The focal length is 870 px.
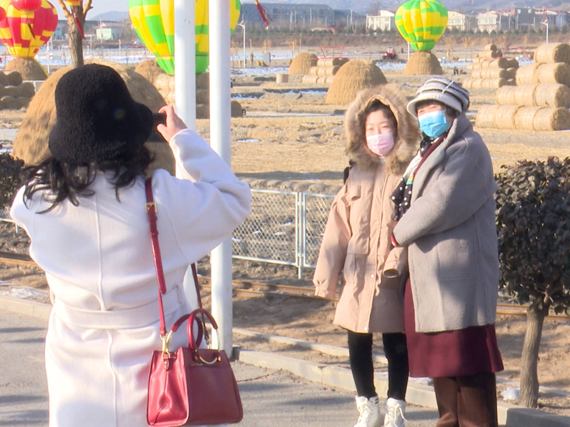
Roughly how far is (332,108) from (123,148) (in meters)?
26.8

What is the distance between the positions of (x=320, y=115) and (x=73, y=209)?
2398 cm

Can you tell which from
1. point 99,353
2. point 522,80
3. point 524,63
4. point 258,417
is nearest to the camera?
point 99,353

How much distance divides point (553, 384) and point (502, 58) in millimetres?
36045

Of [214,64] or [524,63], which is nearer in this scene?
[214,64]

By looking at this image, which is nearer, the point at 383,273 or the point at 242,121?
the point at 383,273

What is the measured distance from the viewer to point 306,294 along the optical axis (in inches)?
282

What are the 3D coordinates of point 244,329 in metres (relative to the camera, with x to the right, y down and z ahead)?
(-0.29, 0.82, 6.21)

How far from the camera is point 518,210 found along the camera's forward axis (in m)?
4.05

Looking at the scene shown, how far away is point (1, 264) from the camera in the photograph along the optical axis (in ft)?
28.2

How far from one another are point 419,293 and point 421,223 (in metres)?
0.30

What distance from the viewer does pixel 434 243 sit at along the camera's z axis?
347 cm

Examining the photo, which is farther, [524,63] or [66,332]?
[524,63]

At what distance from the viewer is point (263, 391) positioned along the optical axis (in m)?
4.78

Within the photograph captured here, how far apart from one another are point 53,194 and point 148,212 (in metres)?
0.27

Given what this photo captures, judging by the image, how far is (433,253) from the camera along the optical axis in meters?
3.47

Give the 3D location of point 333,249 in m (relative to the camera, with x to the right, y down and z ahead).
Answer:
(0.22, 0.16, 3.99)

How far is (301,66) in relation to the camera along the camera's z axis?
1945 inches

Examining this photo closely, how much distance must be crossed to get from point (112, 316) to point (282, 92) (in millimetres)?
34482

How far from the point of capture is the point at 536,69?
2305cm

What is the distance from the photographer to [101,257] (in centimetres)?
230

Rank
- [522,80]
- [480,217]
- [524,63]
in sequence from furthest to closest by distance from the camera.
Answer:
[524,63]
[522,80]
[480,217]

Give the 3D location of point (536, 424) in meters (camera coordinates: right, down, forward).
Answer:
(1.17, 0.98, 4.02)
